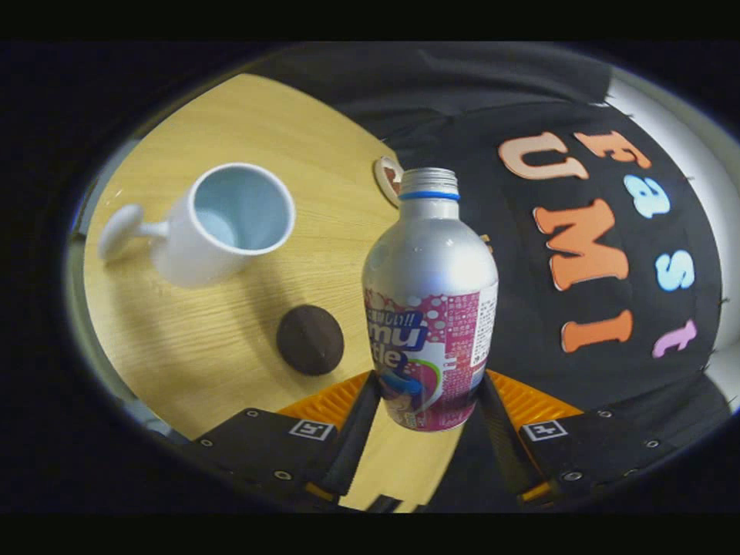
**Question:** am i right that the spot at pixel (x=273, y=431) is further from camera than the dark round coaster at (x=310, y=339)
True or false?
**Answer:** false

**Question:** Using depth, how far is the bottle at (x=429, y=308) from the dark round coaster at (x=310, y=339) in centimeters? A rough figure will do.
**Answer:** Roughly 22 cm.

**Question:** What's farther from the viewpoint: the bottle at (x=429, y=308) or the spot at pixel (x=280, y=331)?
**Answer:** The more distant is the spot at pixel (x=280, y=331).

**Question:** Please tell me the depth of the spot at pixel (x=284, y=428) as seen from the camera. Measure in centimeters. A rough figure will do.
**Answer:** Roughly 7 cm.

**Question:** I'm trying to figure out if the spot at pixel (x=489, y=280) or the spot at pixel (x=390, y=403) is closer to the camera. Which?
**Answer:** The spot at pixel (x=489, y=280) is the nearer one.

